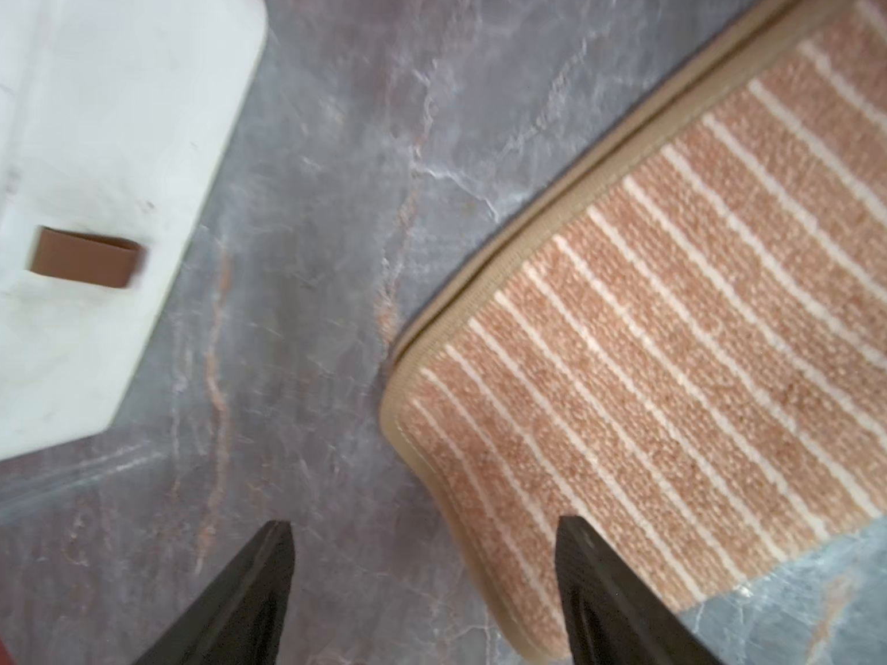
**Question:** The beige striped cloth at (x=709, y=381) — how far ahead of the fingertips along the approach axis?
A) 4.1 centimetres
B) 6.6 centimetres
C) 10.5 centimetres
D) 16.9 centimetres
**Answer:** A)

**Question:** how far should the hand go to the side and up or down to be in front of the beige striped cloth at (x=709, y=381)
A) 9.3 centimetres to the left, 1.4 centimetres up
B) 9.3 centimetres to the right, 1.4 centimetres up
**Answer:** B)

